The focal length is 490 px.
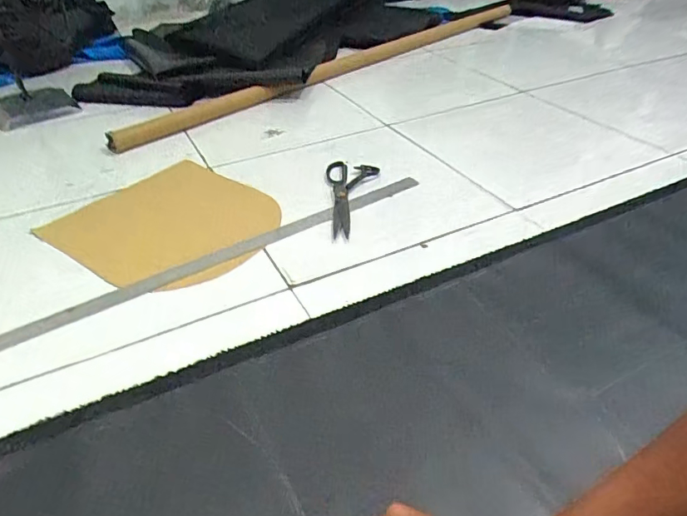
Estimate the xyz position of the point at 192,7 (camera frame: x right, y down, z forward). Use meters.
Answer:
(-0.568, -0.940, 1.861)

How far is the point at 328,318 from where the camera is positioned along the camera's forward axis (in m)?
0.608

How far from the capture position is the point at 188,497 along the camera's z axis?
0.443 meters

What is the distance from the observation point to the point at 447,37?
1.595m

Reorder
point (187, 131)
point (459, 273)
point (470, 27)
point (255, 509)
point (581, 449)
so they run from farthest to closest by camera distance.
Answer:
1. point (470, 27)
2. point (187, 131)
3. point (459, 273)
4. point (581, 449)
5. point (255, 509)

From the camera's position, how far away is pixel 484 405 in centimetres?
52.8

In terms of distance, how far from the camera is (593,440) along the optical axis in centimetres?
48.6

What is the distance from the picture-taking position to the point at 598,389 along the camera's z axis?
0.534 meters

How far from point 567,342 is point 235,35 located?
2.081 meters

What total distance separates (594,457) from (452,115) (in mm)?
892

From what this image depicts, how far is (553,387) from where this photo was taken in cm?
54.1

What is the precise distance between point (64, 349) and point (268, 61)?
90.50 inches

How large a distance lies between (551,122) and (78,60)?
1.309 metres

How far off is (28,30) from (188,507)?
1069mm

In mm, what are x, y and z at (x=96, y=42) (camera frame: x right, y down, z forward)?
(-698, -609, 1396)

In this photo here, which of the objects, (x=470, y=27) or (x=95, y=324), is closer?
(x=95, y=324)

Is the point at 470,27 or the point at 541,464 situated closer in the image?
the point at 541,464

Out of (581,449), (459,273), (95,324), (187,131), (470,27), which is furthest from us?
(470,27)

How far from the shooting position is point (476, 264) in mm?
694

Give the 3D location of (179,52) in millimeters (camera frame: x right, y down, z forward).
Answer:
(-437, -548, 1317)

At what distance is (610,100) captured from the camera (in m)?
1.430

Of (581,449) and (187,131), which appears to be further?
(187,131)

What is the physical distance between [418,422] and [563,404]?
0.515 feet
